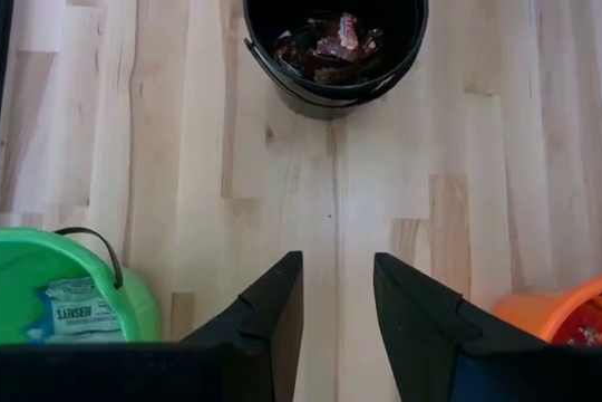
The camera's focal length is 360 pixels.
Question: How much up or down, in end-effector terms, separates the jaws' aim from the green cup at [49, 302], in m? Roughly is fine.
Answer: 0.13 metres down

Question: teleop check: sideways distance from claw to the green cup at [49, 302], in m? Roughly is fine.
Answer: 0.24 metres to the left

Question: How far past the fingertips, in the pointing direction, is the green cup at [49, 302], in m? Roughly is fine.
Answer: 0.17 metres

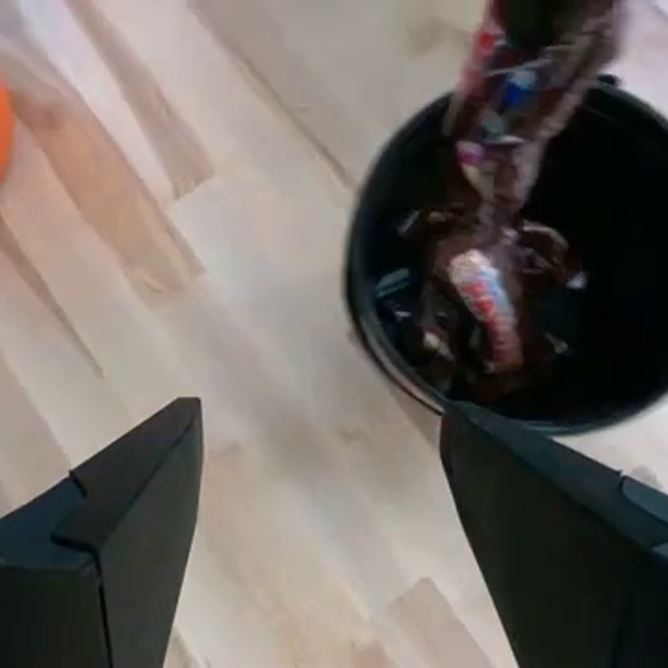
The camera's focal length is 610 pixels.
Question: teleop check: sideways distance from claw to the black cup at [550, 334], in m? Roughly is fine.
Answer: 0.13 metres to the right

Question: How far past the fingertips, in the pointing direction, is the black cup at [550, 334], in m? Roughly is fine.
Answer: 0.20 metres

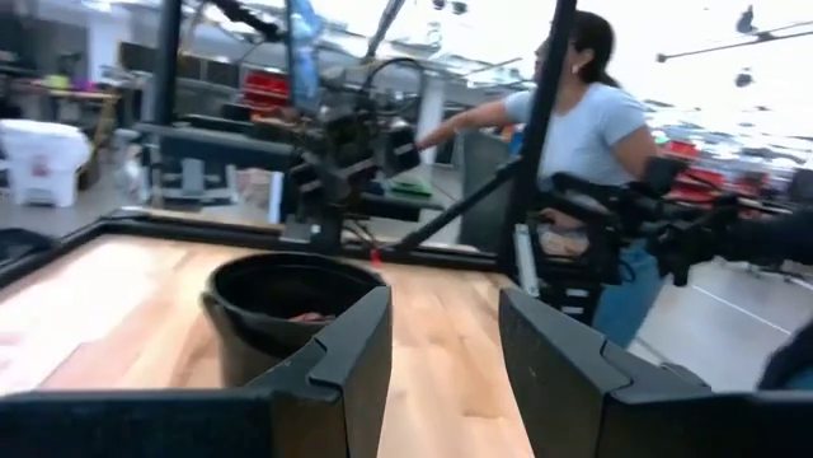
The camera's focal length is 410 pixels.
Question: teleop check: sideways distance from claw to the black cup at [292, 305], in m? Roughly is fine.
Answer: 0.13 metres to the left

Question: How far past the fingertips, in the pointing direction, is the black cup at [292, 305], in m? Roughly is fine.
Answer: 0.26 metres

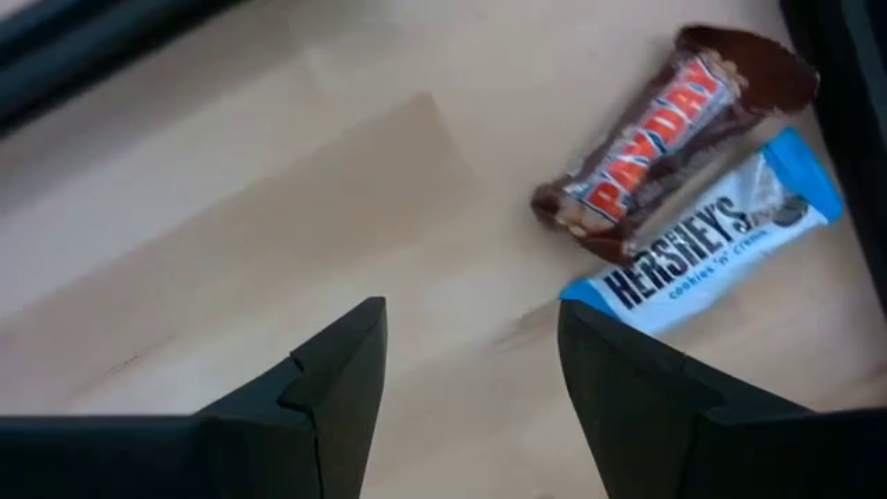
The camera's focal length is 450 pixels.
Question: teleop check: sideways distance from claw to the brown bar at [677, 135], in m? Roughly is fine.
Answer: 0.06 metres to the right

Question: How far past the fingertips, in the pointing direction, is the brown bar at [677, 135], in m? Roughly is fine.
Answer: 0.05 metres

